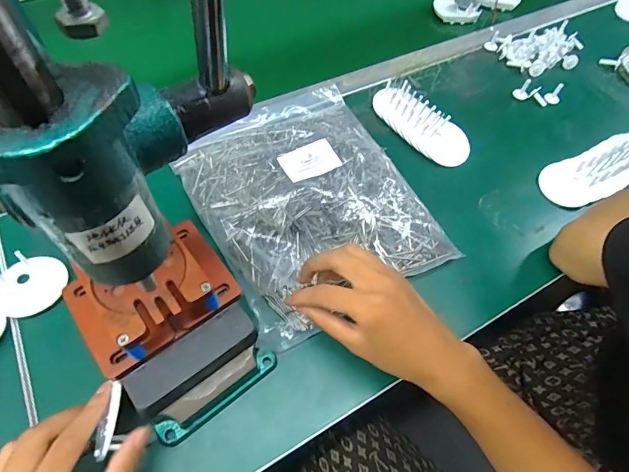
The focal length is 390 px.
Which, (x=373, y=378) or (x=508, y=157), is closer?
(x=373, y=378)

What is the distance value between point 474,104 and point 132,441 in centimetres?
55.1

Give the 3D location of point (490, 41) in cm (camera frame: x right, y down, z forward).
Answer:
(28.2, -31.2, 62.6)

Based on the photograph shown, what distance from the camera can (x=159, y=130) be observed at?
6.97 inches

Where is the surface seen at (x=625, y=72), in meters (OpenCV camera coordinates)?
(0.488, -0.257, 0.612)

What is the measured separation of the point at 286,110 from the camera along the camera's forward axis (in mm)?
491

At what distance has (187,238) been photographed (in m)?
0.334

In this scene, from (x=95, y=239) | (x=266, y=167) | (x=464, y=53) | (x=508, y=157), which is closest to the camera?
(x=95, y=239)

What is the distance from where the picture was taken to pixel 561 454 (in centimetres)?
31.0

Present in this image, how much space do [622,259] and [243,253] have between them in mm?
341

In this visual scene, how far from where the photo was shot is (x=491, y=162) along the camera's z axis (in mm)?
496

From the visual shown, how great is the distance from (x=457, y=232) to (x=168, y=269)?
1.087 ft

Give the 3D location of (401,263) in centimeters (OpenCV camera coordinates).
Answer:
(8.8, 2.8, 39.5)

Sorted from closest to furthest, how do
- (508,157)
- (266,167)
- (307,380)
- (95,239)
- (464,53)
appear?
(95,239) < (307,380) < (266,167) < (508,157) < (464,53)

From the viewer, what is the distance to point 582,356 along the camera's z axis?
53.9cm

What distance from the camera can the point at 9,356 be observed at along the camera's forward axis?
338 millimetres

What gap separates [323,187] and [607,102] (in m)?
0.481

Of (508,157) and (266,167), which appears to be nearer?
(266,167)

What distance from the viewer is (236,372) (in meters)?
0.316

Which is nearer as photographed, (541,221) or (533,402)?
(541,221)

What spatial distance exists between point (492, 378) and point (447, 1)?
62.6 cm

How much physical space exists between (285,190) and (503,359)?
428 mm

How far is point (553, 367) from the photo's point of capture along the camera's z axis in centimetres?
53.4
